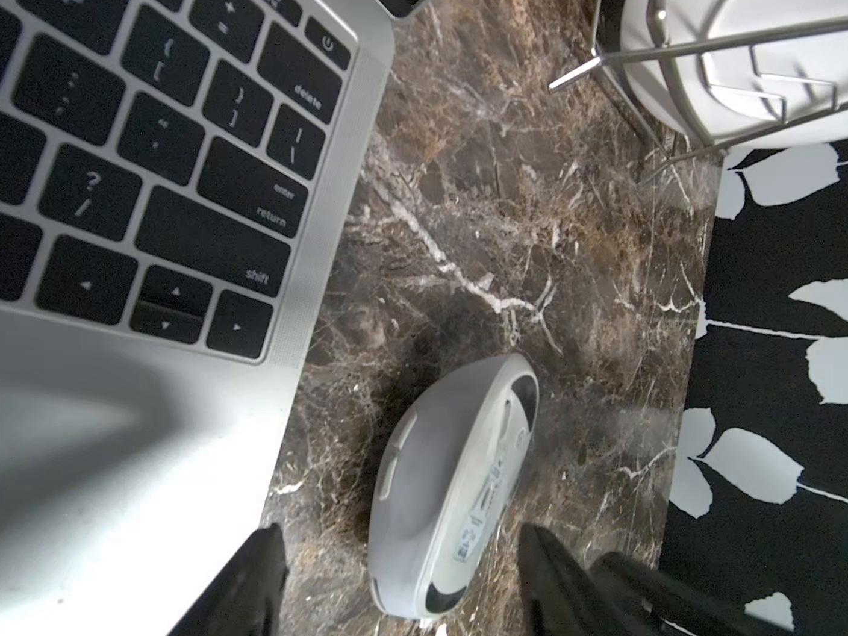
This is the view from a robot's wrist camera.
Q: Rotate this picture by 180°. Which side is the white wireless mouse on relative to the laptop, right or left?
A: left
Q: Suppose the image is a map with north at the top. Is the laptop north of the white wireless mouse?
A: yes
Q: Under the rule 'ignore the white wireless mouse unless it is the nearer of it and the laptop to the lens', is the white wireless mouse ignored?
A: yes
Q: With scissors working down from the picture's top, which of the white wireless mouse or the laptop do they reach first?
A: the laptop
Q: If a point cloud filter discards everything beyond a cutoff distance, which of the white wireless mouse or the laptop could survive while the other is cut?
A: the laptop
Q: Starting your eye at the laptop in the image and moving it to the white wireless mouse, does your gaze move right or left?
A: right
